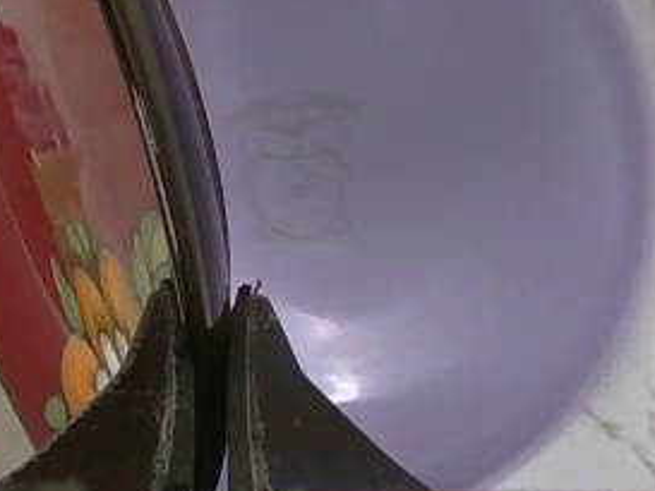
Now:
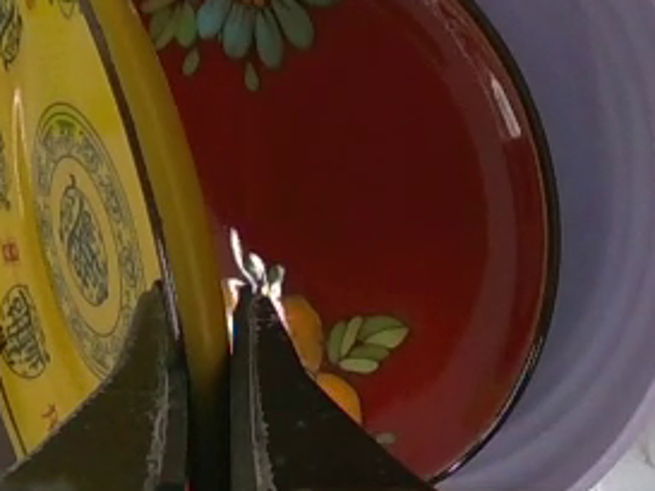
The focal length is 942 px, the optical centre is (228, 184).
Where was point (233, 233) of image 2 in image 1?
hidden
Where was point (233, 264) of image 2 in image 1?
hidden
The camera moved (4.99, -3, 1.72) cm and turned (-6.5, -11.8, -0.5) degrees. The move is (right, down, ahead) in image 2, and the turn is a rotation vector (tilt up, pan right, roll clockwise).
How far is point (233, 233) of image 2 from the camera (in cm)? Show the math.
Same point in image 1: hidden, so can't triangulate
Depth ≈ 26.4 cm
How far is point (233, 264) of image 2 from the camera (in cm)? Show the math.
Same point in image 1: hidden, so can't triangulate
Depth ≈ 26.6 cm
